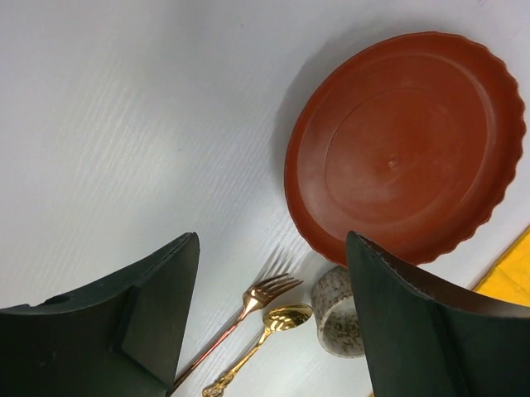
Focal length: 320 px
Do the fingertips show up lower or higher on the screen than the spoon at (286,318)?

Higher.

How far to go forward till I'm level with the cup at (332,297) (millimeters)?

~20 millimeters.

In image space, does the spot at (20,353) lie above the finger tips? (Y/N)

N.

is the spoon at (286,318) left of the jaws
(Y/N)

N.

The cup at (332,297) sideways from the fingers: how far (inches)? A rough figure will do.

2 inches right.

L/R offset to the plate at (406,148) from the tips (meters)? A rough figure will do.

0.10 meters right.

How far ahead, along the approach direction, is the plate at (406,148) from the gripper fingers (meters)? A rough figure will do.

~0.10 meters.

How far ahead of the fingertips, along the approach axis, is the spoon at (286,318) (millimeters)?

~16 millimeters.

